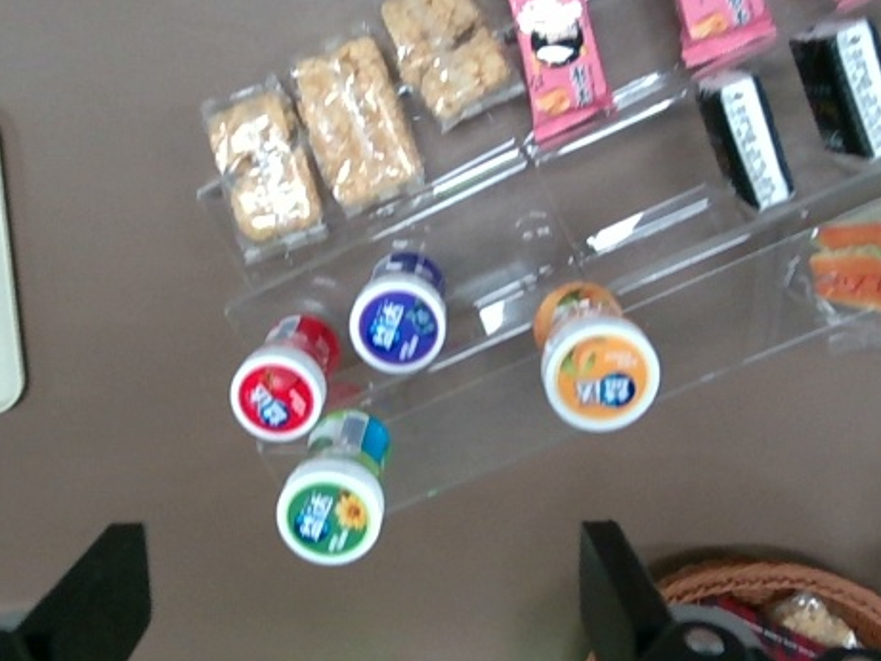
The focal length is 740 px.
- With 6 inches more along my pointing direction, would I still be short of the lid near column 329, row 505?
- yes
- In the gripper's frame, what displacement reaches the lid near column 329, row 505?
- left by 37 millimeters; down by 93 millimeters; forward by 213 millimeters
